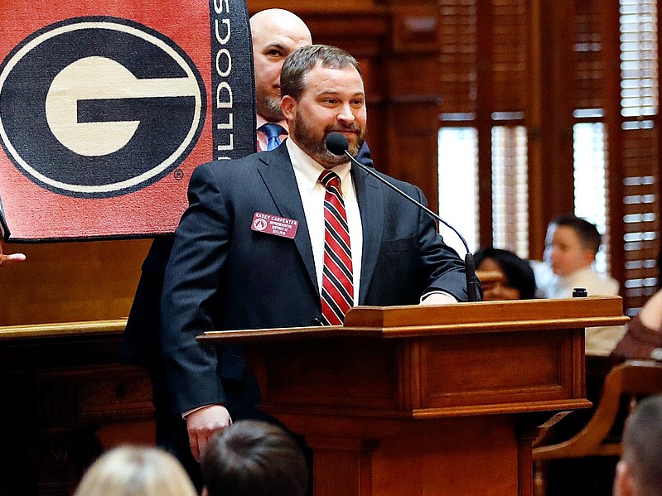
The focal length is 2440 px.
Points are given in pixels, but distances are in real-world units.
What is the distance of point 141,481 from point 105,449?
4.71 metres

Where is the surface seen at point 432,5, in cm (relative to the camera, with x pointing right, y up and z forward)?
(53, 125, 1258)

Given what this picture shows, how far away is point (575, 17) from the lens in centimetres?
1593

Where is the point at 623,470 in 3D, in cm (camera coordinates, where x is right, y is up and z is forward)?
(37, -29, 312)

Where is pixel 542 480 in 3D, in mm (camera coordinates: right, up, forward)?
(855, -942, 9860)

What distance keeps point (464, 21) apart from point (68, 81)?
9515 mm

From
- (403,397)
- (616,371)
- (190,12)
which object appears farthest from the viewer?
(616,371)

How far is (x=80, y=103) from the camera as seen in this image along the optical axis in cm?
629

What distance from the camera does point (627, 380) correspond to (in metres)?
8.98

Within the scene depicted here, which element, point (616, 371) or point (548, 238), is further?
point (548, 238)

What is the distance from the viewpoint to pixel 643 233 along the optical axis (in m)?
16.1

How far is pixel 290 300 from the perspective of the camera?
5.60m

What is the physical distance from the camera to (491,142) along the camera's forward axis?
51.4 ft

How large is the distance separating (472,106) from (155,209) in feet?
30.6

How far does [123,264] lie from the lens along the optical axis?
24.3ft

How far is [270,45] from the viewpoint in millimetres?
7164

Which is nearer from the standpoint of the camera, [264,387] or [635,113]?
[264,387]

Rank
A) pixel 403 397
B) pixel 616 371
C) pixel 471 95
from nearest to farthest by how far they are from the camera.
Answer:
pixel 403 397 → pixel 616 371 → pixel 471 95

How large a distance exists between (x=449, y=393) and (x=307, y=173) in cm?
139

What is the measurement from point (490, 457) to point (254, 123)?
71.5 inches

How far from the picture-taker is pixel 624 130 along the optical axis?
1590 centimetres

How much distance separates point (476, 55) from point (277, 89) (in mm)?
8609

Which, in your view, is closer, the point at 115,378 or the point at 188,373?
the point at 188,373
